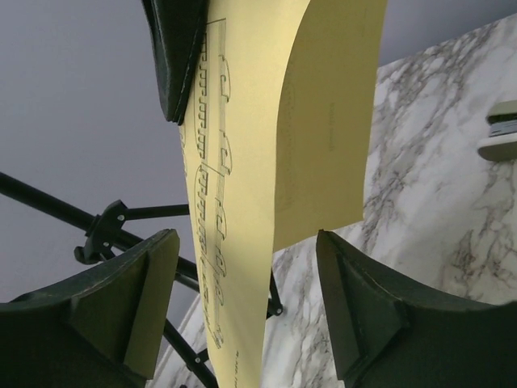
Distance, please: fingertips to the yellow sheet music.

7.0 centimeters

